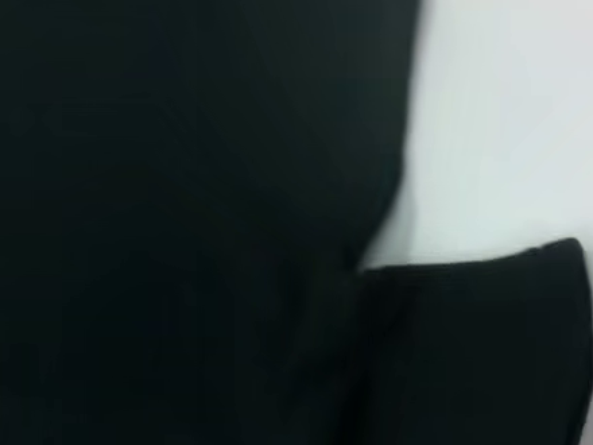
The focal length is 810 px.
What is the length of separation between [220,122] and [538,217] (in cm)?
13.4

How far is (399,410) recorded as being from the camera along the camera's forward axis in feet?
0.838

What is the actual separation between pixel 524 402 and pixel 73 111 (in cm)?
23.0

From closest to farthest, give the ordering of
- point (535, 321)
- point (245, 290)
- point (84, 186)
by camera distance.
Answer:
1. point (535, 321)
2. point (245, 290)
3. point (84, 186)

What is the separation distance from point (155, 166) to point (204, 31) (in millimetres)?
64

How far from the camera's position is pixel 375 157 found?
0.297m

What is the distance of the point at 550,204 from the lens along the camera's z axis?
264 millimetres

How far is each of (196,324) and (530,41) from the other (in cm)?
15.7

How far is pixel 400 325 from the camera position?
0.266 metres

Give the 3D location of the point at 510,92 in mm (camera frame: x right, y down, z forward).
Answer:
(75, -46, 286)

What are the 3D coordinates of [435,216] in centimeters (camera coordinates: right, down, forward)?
(4.8, -0.2, 27.9)

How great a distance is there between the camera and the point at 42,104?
0.373 m

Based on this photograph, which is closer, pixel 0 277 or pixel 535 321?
pixel 535 321

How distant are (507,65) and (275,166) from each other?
93 millimetres

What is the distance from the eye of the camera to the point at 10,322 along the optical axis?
0.332 m

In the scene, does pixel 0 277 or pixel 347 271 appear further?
pixel 0 277

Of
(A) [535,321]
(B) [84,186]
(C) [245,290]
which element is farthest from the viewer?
(B) [84,186]

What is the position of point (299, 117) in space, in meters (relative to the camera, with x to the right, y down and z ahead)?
(0.001, -0.040, 0.316)

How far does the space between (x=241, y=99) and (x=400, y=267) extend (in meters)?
0.105

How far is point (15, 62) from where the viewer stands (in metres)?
0.390

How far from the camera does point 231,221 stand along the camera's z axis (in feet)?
1.016

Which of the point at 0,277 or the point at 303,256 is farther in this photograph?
the point at 0,277

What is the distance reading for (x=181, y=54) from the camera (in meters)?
0.353
